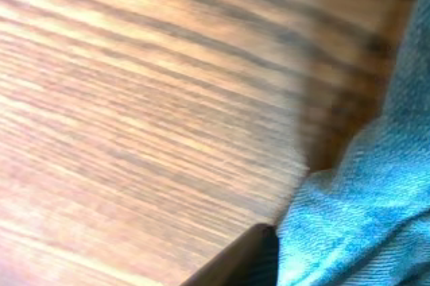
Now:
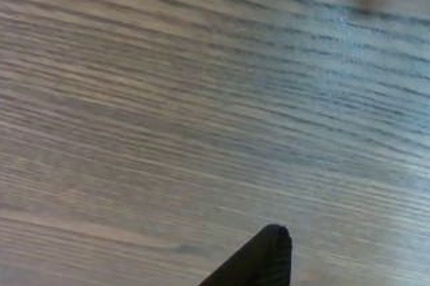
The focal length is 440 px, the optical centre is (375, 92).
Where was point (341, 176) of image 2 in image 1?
out of view
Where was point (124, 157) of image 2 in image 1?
[183, 221]
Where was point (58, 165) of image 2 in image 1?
[112, 217]
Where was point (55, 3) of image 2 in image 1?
[122, 50]
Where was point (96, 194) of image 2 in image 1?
[149, 252]
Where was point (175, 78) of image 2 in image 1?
[254, 150]
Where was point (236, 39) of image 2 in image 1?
[339, 115]
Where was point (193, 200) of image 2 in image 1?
hidden
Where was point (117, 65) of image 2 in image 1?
[186, 126]
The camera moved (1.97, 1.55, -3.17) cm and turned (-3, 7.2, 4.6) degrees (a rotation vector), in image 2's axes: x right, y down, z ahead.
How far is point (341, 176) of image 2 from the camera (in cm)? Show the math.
Match in image 1: out of view, so can't triangulate
Estimated depth ≈ 15.3 cm
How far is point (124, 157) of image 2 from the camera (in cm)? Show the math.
Match in image 1: (183, 221)
Lens distortion: small
With the camera's turn undone = (183, 221) rotated by (3, -7.2, -4.6) degrees = (128, 222)
Parallax in y = 222 − 157 = 65 px
Pixels from centre = 222 − 92 = 130 px
Depth = (focal length × move down − pixels from centre × move ahead) / parallax = (440 × 1.55 − 130 × (-3.17)) / 65 = (682 − (-412.1)) / 65 = 1094.1 / 65 = 16.8 cm
